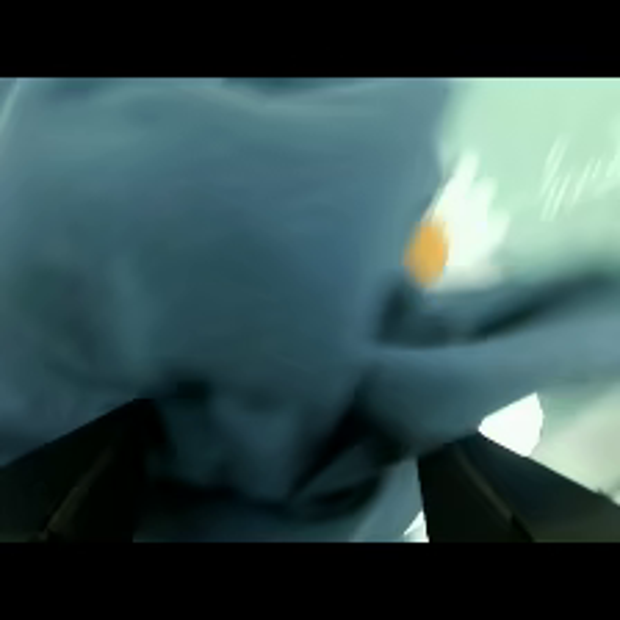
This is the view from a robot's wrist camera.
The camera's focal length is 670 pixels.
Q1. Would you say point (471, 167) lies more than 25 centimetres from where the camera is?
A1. yes

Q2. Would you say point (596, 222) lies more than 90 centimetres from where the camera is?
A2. no

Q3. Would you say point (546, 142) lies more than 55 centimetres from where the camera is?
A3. no

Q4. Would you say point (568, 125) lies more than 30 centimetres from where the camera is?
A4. yes

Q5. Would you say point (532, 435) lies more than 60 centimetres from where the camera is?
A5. no

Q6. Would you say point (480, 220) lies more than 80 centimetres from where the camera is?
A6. no

